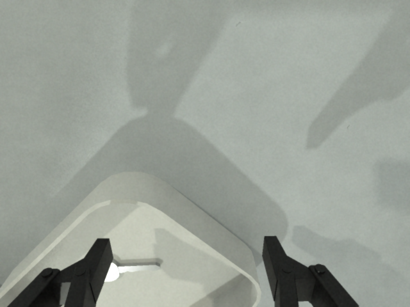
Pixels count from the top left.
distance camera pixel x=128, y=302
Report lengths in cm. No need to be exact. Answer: 22 cm.
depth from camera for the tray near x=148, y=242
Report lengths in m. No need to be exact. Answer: 0.19 m.
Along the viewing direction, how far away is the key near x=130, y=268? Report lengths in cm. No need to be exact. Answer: 20 cm.
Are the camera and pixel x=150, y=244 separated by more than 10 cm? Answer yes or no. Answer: Yes.
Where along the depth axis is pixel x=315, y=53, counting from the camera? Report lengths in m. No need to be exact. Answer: 0.14 m.
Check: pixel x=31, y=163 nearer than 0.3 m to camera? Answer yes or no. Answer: Yes.
